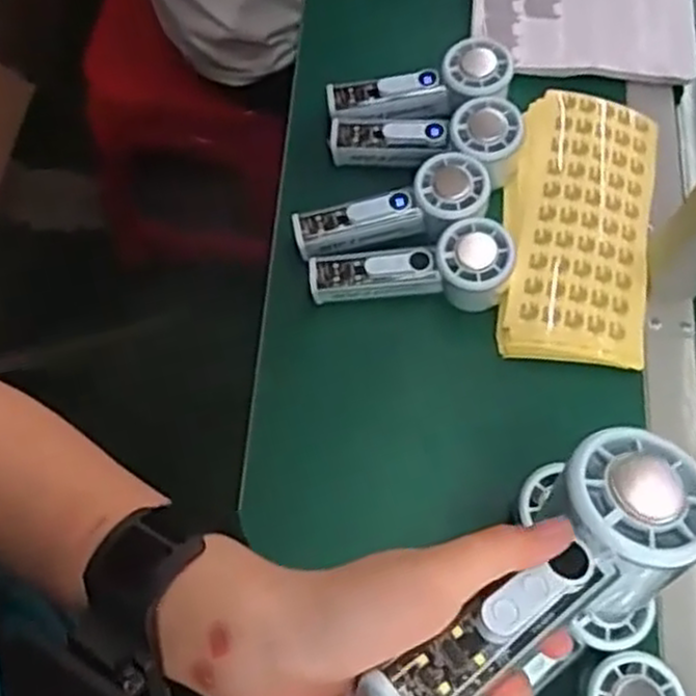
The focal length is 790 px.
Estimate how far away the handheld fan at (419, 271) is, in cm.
59.2
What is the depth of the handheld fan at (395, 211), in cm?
61.6
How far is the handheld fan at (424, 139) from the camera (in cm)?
64.2
